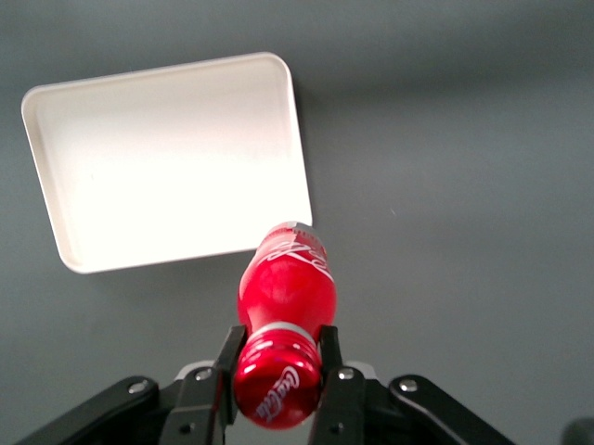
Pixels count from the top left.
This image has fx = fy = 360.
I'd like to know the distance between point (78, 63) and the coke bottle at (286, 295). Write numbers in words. fifty-two centimetres
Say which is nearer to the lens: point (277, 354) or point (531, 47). point (277, 354)
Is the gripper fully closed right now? No, it's partly open, around a bottle.
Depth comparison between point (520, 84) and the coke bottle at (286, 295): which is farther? point (520, 84)
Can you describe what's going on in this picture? A black gripper at the bottom of the view has a red Coca-Cola bottle between its fingers. A pale, empty rectangular tray lies just beyond it on a plain grey surface.
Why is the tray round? It isn't; it's rectangular with rounded corners.
